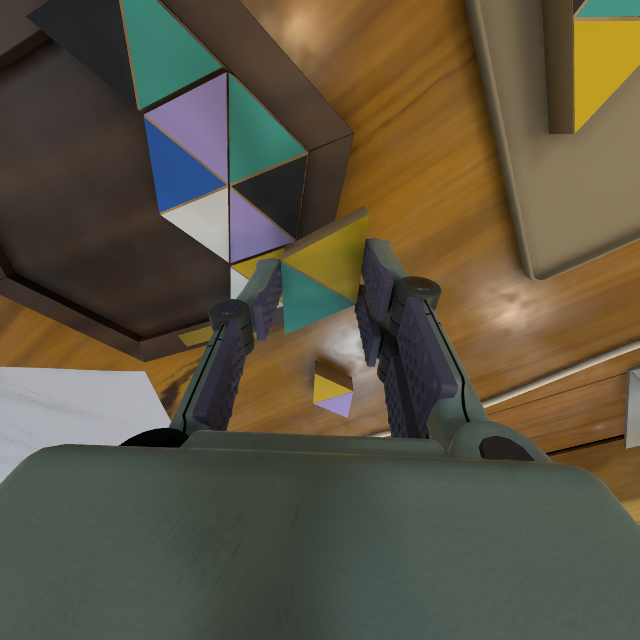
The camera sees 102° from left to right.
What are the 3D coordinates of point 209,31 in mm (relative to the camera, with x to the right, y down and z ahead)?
(-53, -137, 123)

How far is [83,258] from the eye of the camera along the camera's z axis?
0.654ft

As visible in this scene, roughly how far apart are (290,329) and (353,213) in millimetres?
75

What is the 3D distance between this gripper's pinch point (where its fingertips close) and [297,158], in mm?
77

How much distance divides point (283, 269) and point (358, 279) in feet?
0.132

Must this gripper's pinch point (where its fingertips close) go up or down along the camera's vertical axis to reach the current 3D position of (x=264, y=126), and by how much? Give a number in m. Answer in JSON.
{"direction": "up", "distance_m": 0.086}

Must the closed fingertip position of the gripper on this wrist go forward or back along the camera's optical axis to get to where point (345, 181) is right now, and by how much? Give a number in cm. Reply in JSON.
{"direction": "forward", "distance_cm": 4.7}

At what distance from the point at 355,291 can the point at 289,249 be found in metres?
0.043

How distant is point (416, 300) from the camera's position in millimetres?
82

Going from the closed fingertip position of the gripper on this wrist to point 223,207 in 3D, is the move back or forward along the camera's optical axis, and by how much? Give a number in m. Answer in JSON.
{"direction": "forward", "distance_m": 0.028}

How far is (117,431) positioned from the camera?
1.186ft

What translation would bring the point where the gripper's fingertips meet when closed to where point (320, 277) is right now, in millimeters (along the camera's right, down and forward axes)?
(0, -8, 8)

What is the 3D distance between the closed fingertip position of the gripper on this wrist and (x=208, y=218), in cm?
9.1

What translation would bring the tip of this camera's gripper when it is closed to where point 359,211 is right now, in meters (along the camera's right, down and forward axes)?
(0.020, -0.040, 0.000)

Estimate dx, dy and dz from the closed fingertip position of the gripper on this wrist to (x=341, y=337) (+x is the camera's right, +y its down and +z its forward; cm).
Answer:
(2.1, 3.2, 12.8)

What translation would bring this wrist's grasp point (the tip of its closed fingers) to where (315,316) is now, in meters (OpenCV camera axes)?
(-0.003, 0.012, 0.023)

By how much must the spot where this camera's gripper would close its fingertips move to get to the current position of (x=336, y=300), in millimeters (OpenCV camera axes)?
(9, 3, 16)

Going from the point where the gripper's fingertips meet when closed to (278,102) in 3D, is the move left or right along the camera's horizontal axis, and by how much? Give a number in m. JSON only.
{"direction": "left", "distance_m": 0.022}

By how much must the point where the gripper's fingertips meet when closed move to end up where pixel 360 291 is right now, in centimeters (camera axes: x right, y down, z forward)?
(2.2, -0.1, 1.1)

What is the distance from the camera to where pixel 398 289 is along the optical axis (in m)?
0.089
